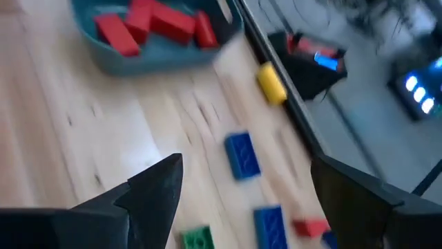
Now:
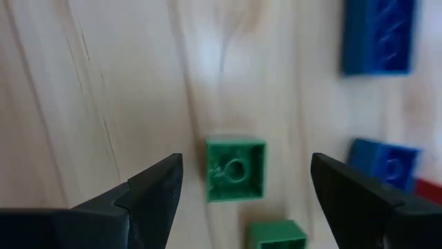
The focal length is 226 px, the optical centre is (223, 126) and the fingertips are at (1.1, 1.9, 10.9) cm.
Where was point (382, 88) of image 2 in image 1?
[258, 181]
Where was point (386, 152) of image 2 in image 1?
[266, 212]
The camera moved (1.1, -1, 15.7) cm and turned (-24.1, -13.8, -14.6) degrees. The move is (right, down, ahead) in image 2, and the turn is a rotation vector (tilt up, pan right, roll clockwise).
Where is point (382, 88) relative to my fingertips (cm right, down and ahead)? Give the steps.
Match in image 1: (258, 181)
Lens distortion: small
Corrected for the turn = (258, 181) rotated by (24.1, 13.8, 14.6) degrees = (312, 100)
Disparity in x = 312 − 382 = -70 px
Pixels from centre = 312 − 223 = 89 px
Depth = (focal length × move right − pixels from centre × move ahead) / disparity = (226 × 1.1 − 89 × 15.7) / (-70) = (248.6 − 1397.3) / (-70) = -1148.7 / (-70) = 16.4 cm
Right of the camera = (x − centre x) × depth / focal length = (382 − 223) × 16.4 / 226 = 11.5 cm
Down from the camera = (y − centre y) × depth / focal length = (88 − 126) × 16.4 / 226 = -2.8 cm
From the fingertips = (right, down, depth) − fingertips = (11.5, -2.8, 16.4) − (1.1, 1.9, 10.9) = (10.4, -4.7, 5.5) cm
Would the fingertips close on that exact spot? no
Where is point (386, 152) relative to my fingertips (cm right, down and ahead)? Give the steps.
Match in image 1: (266, 212)
Lens distortion: small
Corrected for the turn = (266, 212) rotated by (24.1, 13.8, 14.6) degrees = (309, 131)
Disparity in x = 309 − 386 = -77 px
Pixels from centre = 309 − 223 = 86 px
Depth = (focal length × move right − pixels from centre × move ahead) / disparity = (226 × 1.1 − 86 × 15.7) / (-77) = (248.6 − 1350.2) / (-77) = -1101.6 / (-77) = 14.3 cm
Right of the camera = (x − centre x) × depth / focal length = (386 − 223) × 14.3 / 226 = 10.3 cm
Down from the camera = (y − centre y) × depth / focal length = (152 − 126) × 14.3 / 226 = 1.6 cm
From the fingertips = (right, down, depth) − fingertips = (10.3, 1.6, 14.3) − (1.1, 1.9, 10.9) = (9.2, -0.3, 3.4) cm
Would the fingertips close on that exact spot? no
